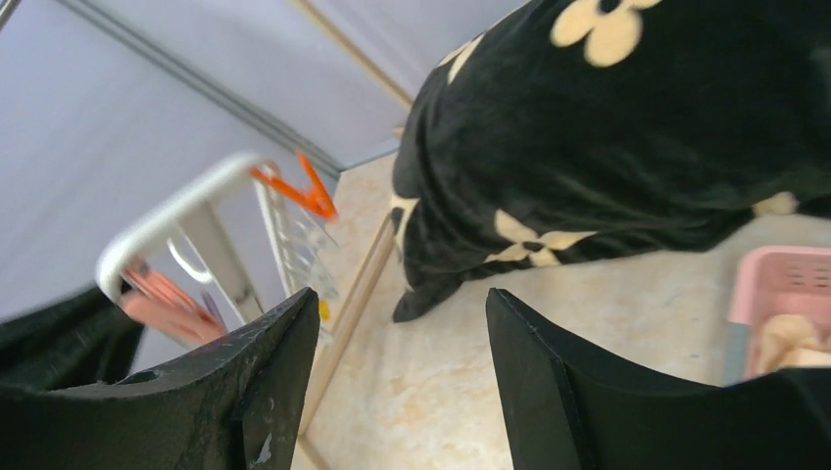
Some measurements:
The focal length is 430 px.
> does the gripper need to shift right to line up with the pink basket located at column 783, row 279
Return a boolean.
True
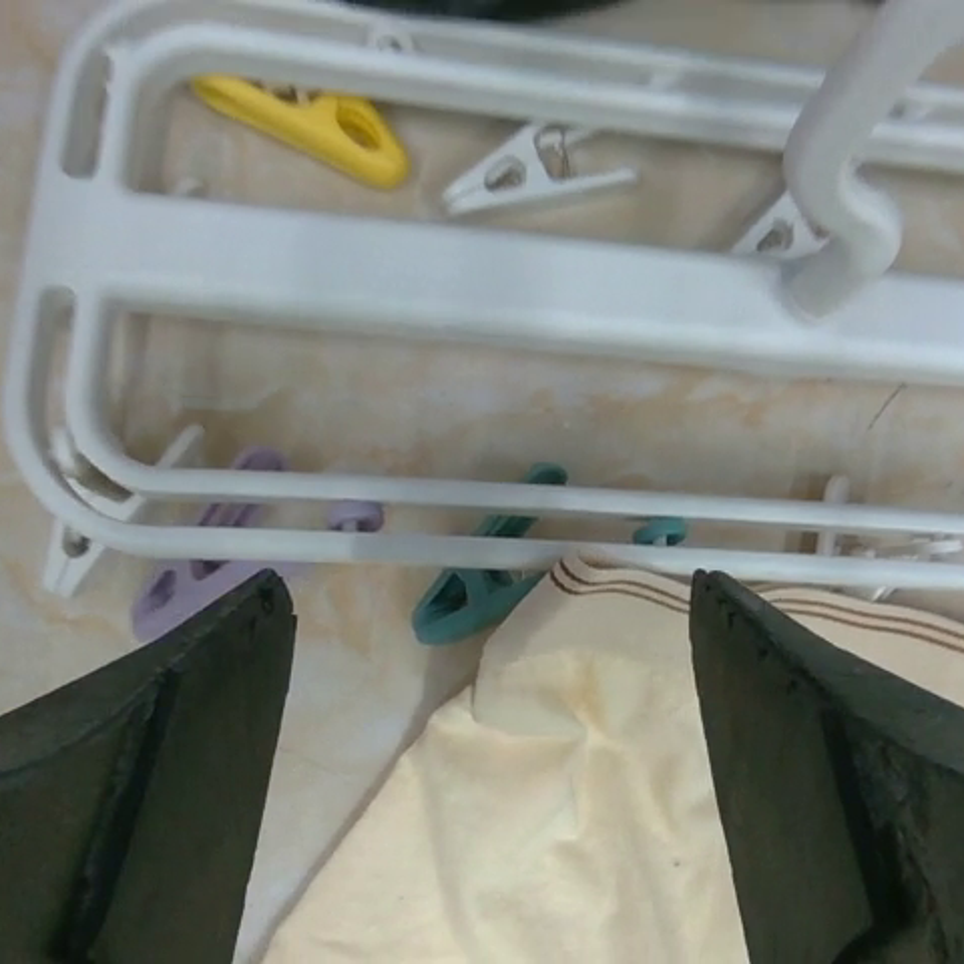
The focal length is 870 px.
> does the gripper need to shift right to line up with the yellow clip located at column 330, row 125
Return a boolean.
False
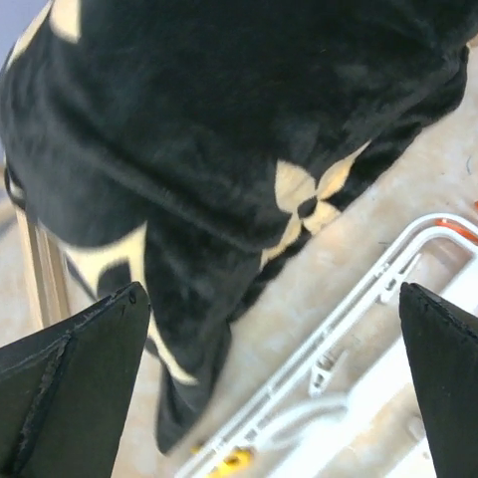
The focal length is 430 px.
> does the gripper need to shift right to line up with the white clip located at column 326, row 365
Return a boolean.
True
